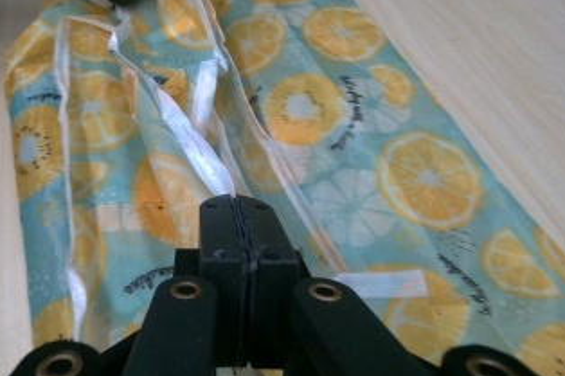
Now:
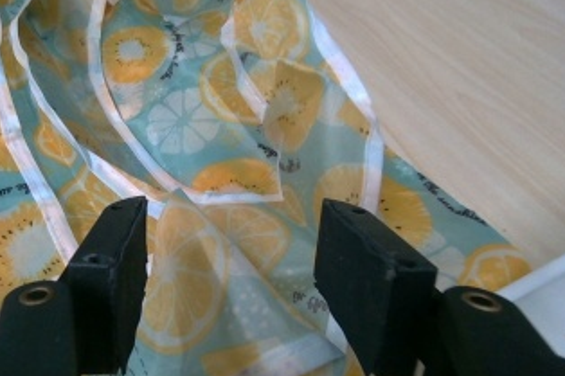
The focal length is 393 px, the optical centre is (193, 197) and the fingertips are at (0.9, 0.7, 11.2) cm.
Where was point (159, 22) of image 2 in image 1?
[332, 70]
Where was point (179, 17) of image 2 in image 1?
[354, 66]
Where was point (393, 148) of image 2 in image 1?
out of view
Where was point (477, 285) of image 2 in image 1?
out of view
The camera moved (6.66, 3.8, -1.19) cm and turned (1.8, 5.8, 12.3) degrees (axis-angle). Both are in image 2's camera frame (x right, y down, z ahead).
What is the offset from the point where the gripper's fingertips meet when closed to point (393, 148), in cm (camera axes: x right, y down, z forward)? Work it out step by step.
Match in image 1: out of view, so can't triangulate
Estimated depth ≈ 20.5 cm
Right of the camera = (x - centre x) × depth / focal length = (393 - 193) × 20.5 / 393 = 10.4 cm
Down from the camera = (y - centre y) × depth / focal length = (148 - 197) × 20.5 / 393 = -2.6 cm
From the fingertips = (right, down, depth) - fingertips = (10.4, -2.6, 20.5) - (0.9, 0.7, 11.2) = (9.5, -3.3, 9.3) cm
Would closing now pinch that exact spot? no
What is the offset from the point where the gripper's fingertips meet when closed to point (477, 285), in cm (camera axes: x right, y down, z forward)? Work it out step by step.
Match in image 1: out of view, so can't triangulate
Estimated depth ≈ 13.6 cm
Right of the camera ≈ 10.0 cm
Down from the camera ≈ 3.1 cm
From the fingertips = (right, down, depth) - fingertips = (10.0, 3.1, 13.6) - (0.9, 0.7, 11.2) = (9.1, 2.4, 2.4) cm
Would closing now pinch that exact spot? no
